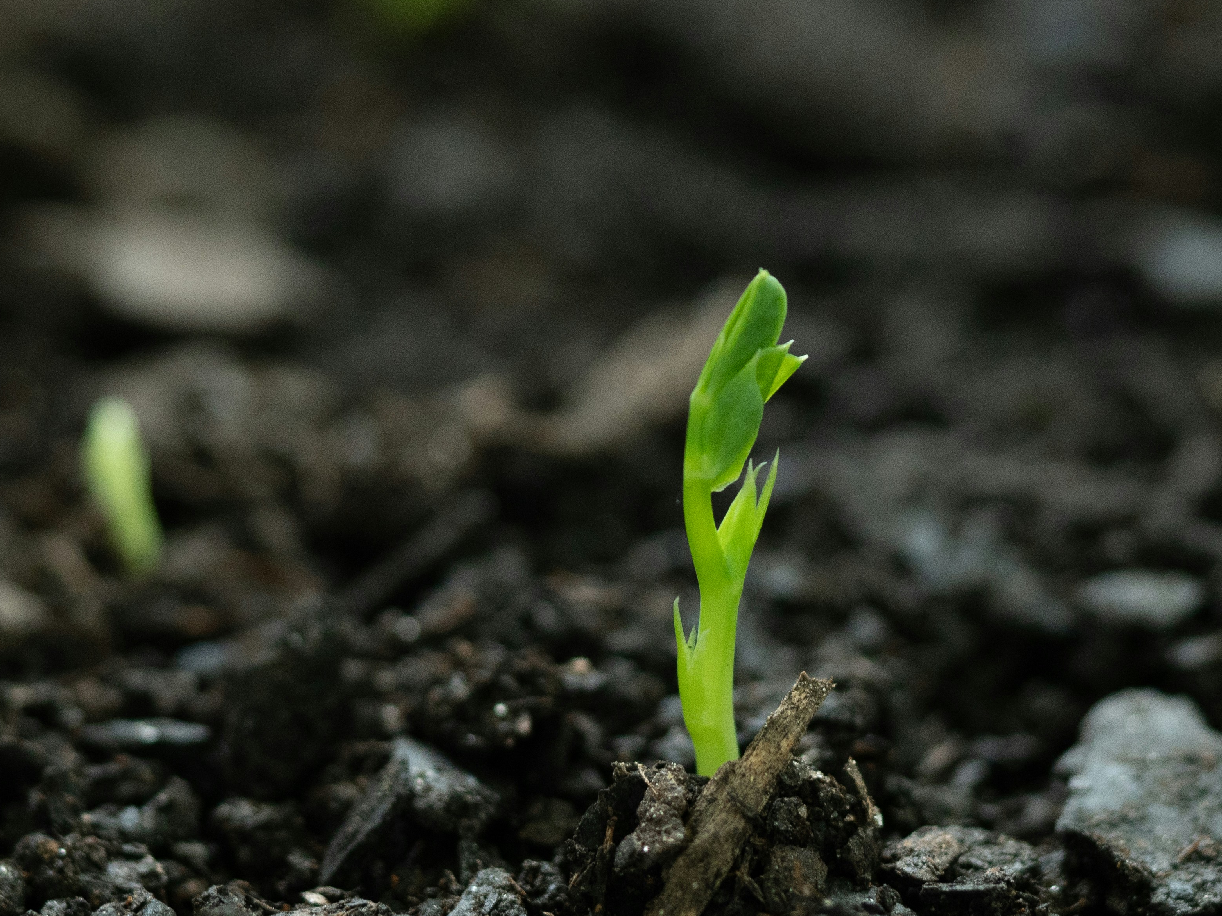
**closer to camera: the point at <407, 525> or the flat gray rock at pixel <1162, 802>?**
The flat gray rock at pixel <1162, 802>

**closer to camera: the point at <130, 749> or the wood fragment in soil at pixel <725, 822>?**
The wood fragment in soil at pixel <725, 822>

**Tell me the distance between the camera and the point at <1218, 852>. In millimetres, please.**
143 millimeters

